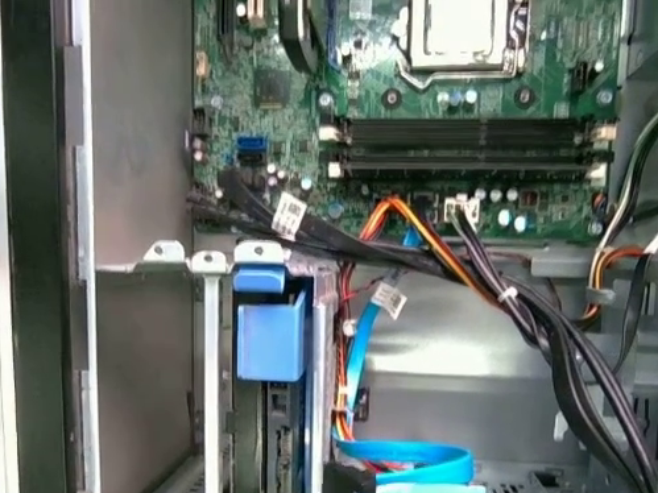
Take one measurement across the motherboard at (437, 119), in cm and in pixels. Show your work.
Physical size ~ 23.9 cm
Endpoints: (194, 119), (615, 119)
Size in pixels = 615 - 194 = 421 px
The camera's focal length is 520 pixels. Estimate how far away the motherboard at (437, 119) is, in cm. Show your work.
Depth = focal length * physical size / size in pixels = 520 * 23.9 / 421 = 29.5 cm
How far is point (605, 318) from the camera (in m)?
0.292
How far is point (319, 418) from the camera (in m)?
0.195
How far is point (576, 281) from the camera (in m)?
0.309
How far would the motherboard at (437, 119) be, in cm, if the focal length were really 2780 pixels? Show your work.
Depth = focal length * physical size / size in pixels = 2780 * 23.9 / 421 = 157.8 cm
